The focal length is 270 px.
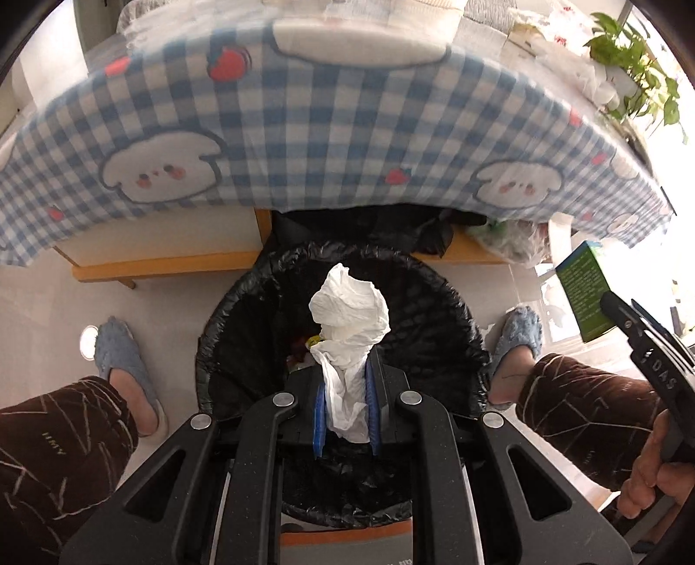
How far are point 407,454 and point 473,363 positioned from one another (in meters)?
0.212

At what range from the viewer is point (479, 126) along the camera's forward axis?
0.512ft

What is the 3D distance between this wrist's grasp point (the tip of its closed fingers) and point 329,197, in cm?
14.8

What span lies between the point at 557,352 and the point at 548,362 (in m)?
0.356

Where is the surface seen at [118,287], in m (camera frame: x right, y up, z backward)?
(-0.528, -0.005, -0.456)

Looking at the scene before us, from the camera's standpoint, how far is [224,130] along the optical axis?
0.470 feet

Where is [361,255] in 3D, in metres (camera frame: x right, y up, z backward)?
(0.016, 0.030, -0.265)

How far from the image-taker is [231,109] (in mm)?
129

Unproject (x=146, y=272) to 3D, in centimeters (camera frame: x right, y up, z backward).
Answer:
(-30.4, 2.0, -32.7)

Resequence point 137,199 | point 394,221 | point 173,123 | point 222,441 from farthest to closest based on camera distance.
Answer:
point 394,221 → point 137,199 → point 173,123 → point 222,441

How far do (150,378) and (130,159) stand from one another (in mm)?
453

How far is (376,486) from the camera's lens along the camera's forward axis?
0.698 feet

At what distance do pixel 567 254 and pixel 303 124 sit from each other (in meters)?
0.240

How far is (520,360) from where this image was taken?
42.3 cm

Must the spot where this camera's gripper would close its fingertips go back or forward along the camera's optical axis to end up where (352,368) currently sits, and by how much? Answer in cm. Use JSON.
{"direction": "back", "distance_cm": 2.8}

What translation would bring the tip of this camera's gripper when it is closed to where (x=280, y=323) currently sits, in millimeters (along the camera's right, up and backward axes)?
(-78, -11, -188)

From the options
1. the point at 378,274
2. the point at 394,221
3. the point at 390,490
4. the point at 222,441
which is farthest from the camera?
the point at 394,221

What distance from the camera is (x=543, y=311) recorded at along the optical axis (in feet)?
1.952

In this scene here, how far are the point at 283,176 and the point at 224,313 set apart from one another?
5.19 inches

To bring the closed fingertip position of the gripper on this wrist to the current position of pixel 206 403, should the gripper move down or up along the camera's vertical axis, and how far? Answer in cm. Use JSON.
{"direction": "down", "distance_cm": 6.8}

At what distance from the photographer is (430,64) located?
0.367 feet

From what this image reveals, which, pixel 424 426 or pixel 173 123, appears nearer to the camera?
pixel 424 426

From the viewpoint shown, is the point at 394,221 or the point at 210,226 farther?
the point at 394,221

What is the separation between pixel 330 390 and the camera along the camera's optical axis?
96mm

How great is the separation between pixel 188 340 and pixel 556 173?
62.9 centimetres

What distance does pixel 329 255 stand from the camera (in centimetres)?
26.2
